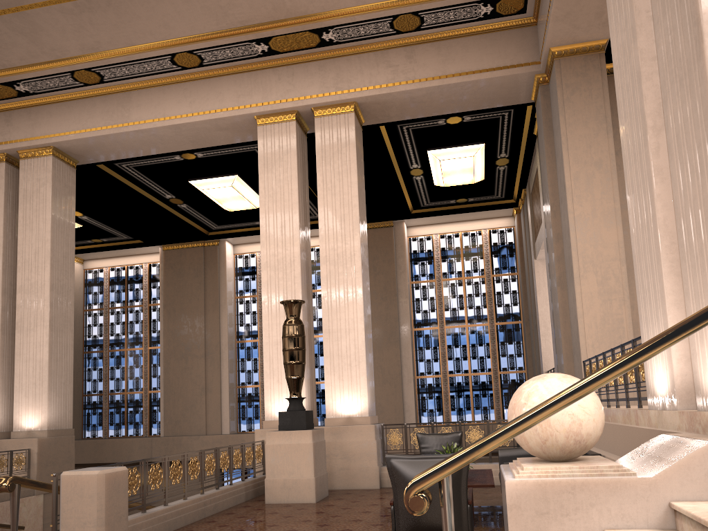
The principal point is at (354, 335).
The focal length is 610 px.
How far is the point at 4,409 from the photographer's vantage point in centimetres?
1119

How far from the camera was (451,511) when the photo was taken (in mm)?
2432

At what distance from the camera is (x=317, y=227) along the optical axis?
17.2 meters

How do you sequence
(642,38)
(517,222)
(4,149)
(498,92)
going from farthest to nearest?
(517,222) → (4,149) → (498,92) → (642,38)

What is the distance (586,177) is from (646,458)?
21.1 feet

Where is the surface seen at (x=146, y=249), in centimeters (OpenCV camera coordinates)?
(-631, -262, 1855)

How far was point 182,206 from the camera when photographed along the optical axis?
15398mm

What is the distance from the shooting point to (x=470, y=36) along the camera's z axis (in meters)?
9.84

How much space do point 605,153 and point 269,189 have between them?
5.33m

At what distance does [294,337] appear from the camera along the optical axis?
8.57 meters

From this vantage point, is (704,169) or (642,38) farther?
(642,38)

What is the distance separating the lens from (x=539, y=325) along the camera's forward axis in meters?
13.9

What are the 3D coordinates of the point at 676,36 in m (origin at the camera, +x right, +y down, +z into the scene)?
(1.80, -1.66, 3.40)

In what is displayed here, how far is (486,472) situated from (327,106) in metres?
6.77

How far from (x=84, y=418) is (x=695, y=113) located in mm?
19040

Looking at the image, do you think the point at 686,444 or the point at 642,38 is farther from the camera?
the point at 642,38

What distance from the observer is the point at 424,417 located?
55.0 ft

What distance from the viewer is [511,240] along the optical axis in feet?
55.2

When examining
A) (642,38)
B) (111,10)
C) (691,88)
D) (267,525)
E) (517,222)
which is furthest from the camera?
(517,222)

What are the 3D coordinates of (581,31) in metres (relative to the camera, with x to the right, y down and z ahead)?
(3.21, -4.29, 8.59)

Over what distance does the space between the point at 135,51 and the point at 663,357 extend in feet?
31.6

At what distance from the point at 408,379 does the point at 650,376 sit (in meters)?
12.0

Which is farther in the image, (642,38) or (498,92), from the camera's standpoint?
(498,92)
